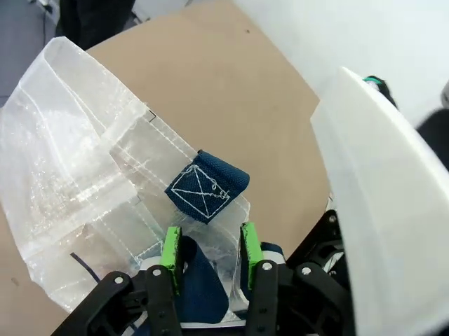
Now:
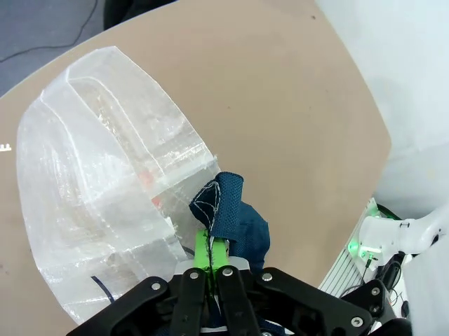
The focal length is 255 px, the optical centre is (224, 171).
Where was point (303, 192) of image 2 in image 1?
[262, 192]
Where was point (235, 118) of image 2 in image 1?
[183, 135]
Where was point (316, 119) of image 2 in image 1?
[261, 123]
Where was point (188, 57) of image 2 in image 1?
[131, 87]
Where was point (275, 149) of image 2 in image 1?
[227, 157]
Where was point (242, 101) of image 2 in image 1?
[187, 119]
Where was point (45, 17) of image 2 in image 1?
out of view
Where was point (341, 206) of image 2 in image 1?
[304, 200]
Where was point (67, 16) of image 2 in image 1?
[15, 71]
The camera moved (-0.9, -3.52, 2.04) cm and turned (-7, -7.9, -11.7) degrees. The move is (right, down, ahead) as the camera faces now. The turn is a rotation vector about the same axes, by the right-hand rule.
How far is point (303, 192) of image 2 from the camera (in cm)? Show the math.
In image 1: (262, 192)
Lens distortion: small
Corrected for the turn = (262, 192) rotated by (7, 7.9, 11.7) degrees = (296, 172)
Shift in y = 172 - 192 = -20 px
Pixels from centre = 172 - 171 = 1 px
Depth = (focal length · move down - pixels from centre · move ahead) / shift = (255 · (-3.52) - 1 · 2.04) / (-20) = (-897.6 - 2.04) / (-20) = -899.64 / (-20) = 45.0 cm
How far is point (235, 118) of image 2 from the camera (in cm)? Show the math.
In image 1: (183, 135)
Lens distortion: small
Corrected for the turn = (183, 135) rotated by (7, 7.9, 11.7) degrees = (229, 99)
Shift in y = 99 - 118 = -19 px
Pixels from centre = 99 - 171 = -72 px
Depth = (focal length · move down - pixels from centre · move ahead) / shift = (255 · (-3.52) - (-72) · 2.04) / (-19) = (-897.6 - (-146.88)) / (-19) = -750.72 / (-19) = 39.5 cm
